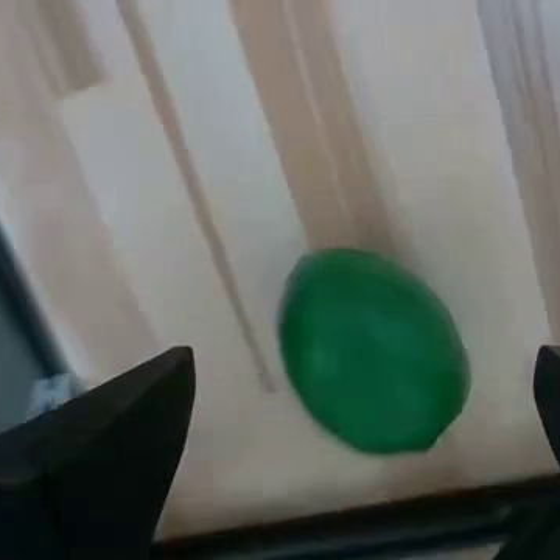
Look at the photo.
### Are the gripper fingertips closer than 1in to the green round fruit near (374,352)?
No.

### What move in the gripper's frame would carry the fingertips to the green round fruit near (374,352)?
Right 0.4in, down 1.2in, forward 2.5in.

